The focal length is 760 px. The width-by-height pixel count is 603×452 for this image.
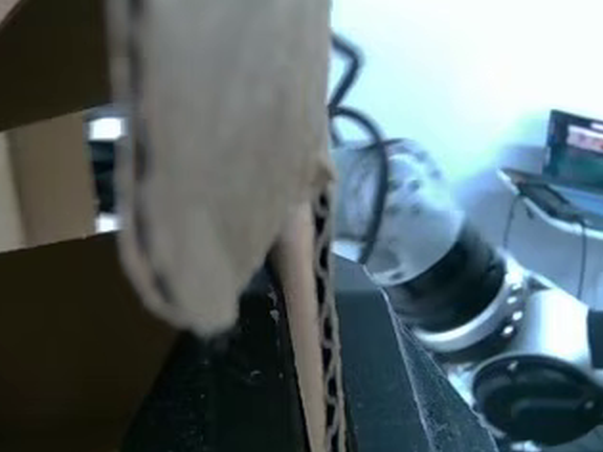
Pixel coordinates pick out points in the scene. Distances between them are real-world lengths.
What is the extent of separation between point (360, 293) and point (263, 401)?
1.8 centimetres

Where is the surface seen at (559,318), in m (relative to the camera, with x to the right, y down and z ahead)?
(0.133, 0.048, 0.407)

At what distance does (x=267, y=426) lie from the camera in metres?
0.07

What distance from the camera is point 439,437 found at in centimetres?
6.9

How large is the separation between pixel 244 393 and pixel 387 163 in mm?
324

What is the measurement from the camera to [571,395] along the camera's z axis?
15.60 inches

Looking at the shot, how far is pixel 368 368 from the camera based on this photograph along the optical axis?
72 mm

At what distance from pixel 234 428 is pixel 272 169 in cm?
2.3

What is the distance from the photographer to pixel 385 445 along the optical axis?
6.6 cm

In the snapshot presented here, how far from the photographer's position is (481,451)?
6.9 centimetres

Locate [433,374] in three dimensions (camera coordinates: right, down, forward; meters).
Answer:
(0.013, 0.014, 0.075)

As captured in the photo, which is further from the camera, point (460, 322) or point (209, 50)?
point (460, 322)

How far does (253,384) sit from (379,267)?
318 millimetres

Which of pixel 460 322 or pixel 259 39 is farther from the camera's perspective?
pixel 460 322

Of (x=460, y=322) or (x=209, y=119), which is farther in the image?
(x=460, y=322)

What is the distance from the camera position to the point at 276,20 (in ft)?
0.20

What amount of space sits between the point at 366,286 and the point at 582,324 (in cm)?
35.4

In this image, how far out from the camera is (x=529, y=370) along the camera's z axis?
1.292ft

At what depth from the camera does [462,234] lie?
399mm

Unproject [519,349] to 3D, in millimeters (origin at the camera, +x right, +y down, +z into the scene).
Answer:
(110, 62, 396)
